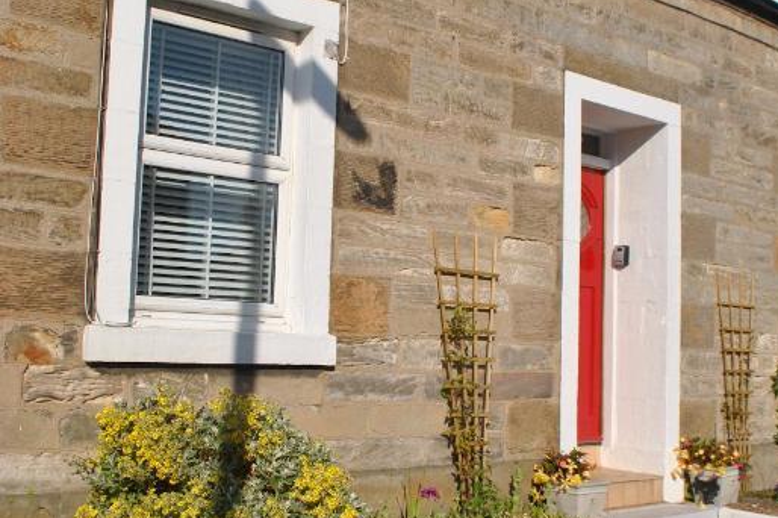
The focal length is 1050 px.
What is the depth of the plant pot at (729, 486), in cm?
746.9
